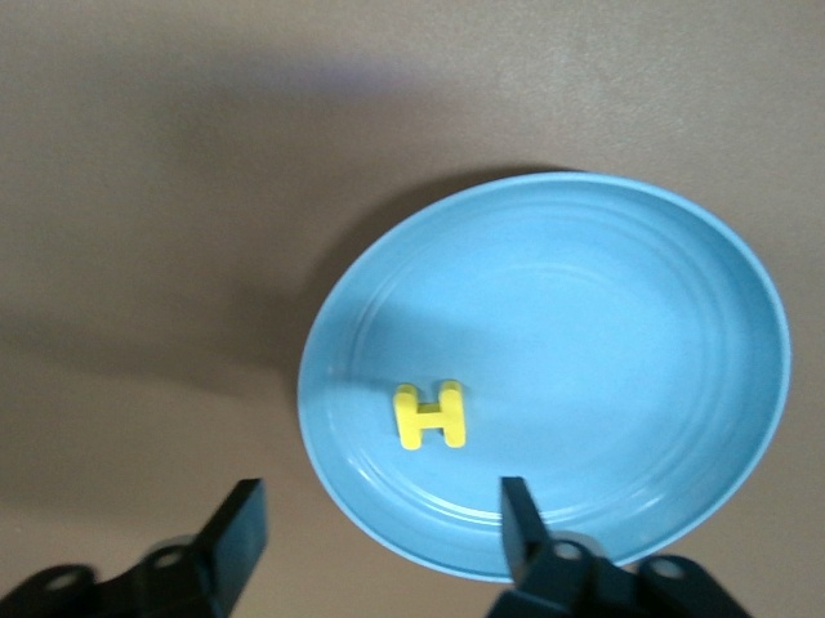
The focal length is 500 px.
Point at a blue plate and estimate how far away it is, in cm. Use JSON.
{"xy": [609, 327], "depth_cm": 20.9}
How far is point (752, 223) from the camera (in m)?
0.196
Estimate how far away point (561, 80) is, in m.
0.176
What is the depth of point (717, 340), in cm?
20.7
